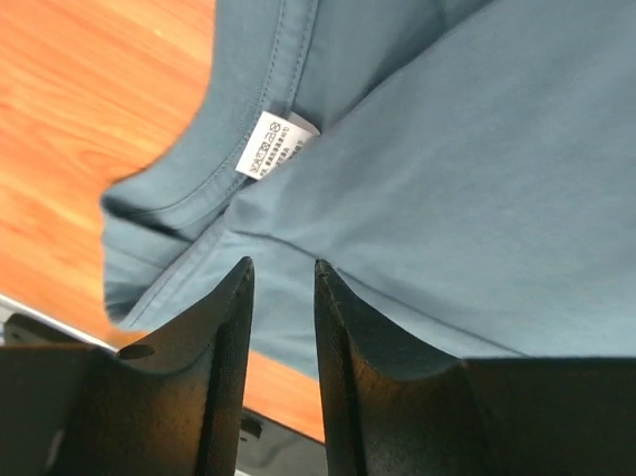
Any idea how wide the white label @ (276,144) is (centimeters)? Looks like 1.6 centimeters.
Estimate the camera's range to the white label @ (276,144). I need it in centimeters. 15.0 centimeters, roughly.
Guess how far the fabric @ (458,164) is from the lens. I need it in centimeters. The depth is 14.2 centimeters.
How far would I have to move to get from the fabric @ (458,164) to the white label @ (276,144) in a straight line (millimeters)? They're about 61 millimeters apart.
